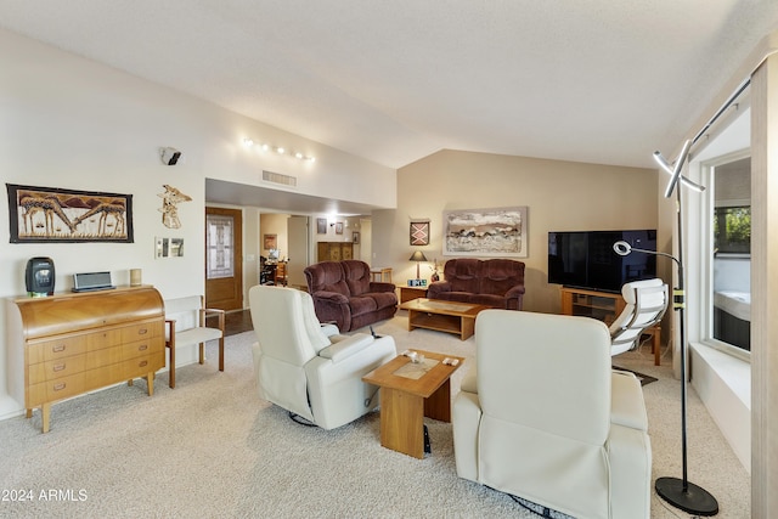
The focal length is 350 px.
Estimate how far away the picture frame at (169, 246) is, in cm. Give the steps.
Edge pixels: (154, 247), (184, 247)
Actual size ≈ 30.5 cm
Apparent size = 184 − 154 = 30 px
Distance = focal length × actual size / apparent size = 350 × 30.5 / 30 = 355.8 cm
